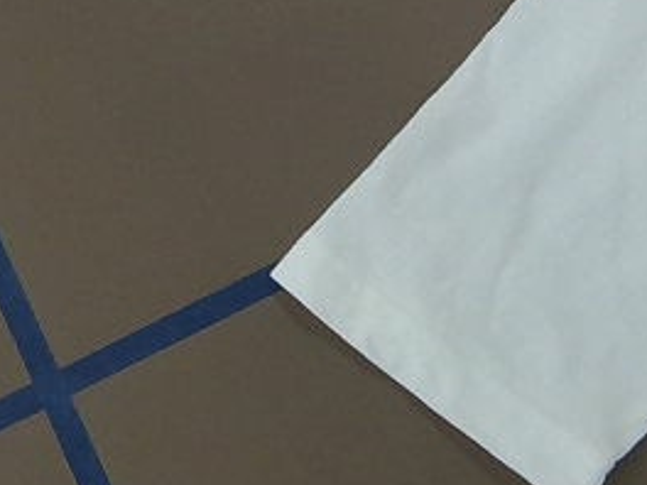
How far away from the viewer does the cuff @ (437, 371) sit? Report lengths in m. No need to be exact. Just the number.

0.40

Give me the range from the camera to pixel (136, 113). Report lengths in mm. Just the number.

408

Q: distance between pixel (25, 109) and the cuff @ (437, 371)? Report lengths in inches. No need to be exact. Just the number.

7

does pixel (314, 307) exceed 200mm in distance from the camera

yes

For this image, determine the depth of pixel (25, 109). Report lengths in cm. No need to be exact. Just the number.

41

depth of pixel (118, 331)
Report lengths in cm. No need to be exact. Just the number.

40

